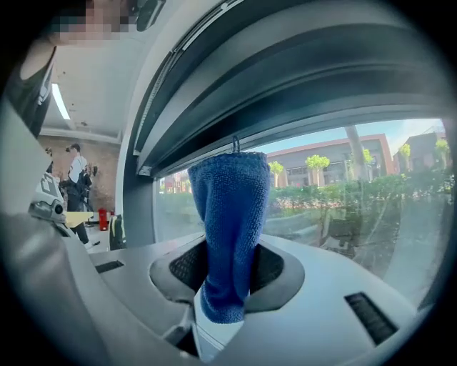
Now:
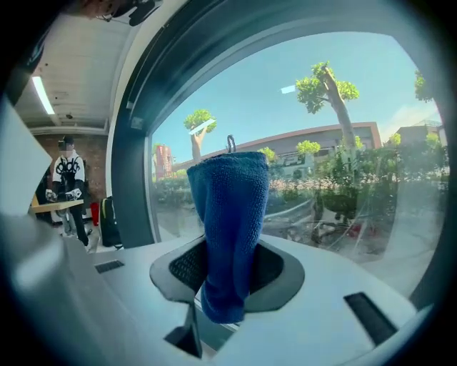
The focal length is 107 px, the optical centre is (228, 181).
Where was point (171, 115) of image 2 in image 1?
[175, 175]
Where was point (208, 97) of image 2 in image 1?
hidden
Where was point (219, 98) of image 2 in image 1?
hidden
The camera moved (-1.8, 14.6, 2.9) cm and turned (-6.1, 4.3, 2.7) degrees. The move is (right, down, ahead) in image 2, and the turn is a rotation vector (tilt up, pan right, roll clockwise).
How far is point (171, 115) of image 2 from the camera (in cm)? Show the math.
Match in image 1: (175, 175)
Lens distortion: too large to triangulate
Depth ~ 25.7 cm
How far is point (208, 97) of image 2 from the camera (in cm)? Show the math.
Match in image 1: hidden, so can't triangulate
Depth ~ 18.3 cm
